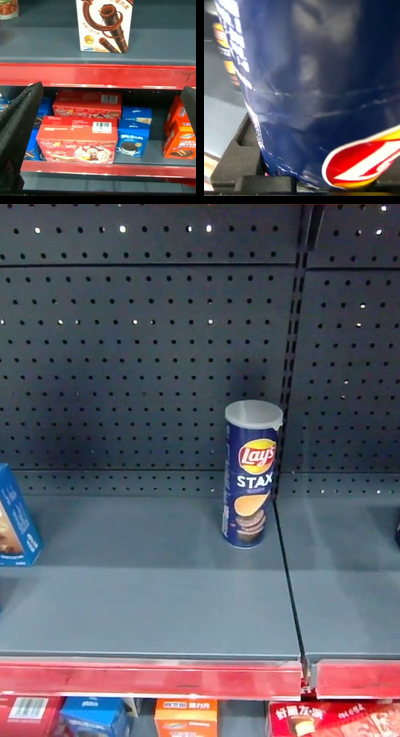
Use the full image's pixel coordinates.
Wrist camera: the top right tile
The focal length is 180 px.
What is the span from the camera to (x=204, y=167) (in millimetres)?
340

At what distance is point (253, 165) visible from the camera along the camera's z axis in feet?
0.240

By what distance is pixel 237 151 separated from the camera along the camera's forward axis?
0.258ft

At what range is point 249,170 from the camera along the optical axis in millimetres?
71

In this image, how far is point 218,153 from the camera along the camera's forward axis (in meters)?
0.357

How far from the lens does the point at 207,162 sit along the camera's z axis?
345mm

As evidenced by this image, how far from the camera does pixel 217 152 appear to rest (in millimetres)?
358
